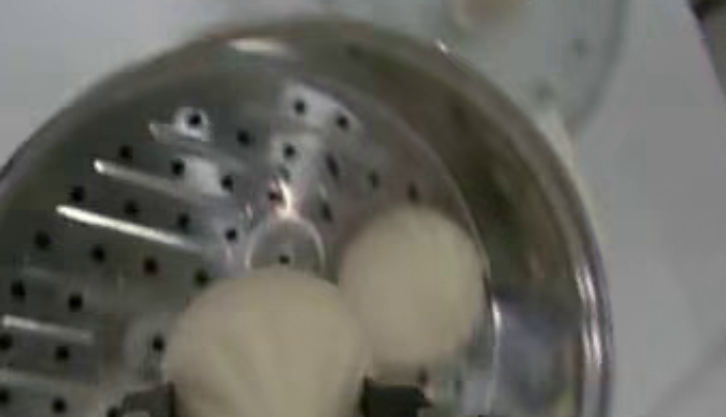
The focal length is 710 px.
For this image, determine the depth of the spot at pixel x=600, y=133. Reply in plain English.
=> That's 64.9 centimetres.
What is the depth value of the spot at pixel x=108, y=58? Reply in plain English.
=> The spot at pixel x=108, y=58 sits about 44.7 centimetres away.
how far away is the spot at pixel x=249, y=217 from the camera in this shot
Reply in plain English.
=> It's roughly 33.4 centimetres from the lens.
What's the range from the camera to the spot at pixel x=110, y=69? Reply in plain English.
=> 44.8 centimetres from the camera.
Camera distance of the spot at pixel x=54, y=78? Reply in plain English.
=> The depth is 42.8 centimetres.
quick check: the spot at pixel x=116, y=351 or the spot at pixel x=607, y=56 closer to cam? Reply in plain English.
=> Should be the spot at pixel x=116, y=351.
